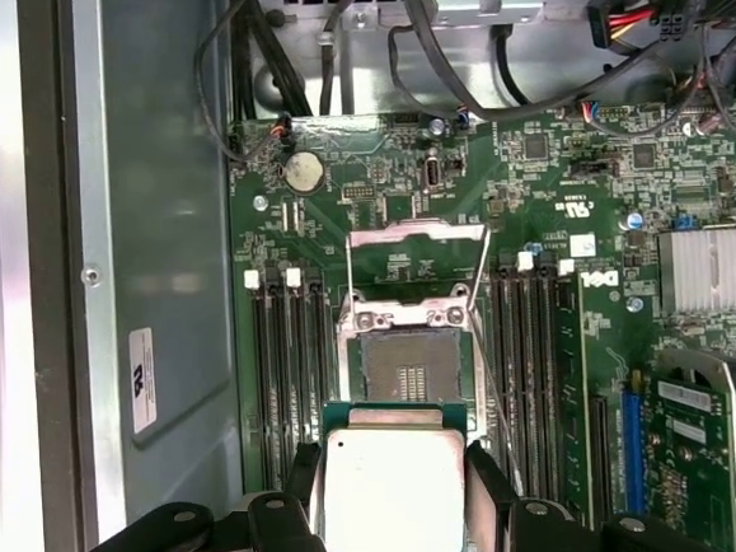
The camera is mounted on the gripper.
Q: Tell me which of the surface at 660,19 and the surface at 718,40 is more distant from the lens. Reply in plain English.
A: That's the surface at 718,40.
Q: Tell me which of the expansion card located at 702,443 and the surface at 333,358 is more distant from the lens. Reply in plain English.
A: That's the surface at 333,358.
Q: Tell me which of the case wall located at 162,227 and the silver heatsink located at 716,270 is more distant from the lens. Reply in plain English.
A: That's the silver heatsink.
Q: Tell me which of the surface at 641,239 and the surface at 413,421 is more distant from the lens. Reply in plain English.
A: That's the surface at 641,239.
Q: Tell me which of the surface at 242,277 and the surface at 118,419 is more distant from the lens. Reply in plain English.
A: That's the surface at 242,277.
Q: distance from the silver heatsink located at 716,270 to the expansion card located at 702,443? A rough figure will do. Reply in plain English.
A: Straight line: 95 mm.
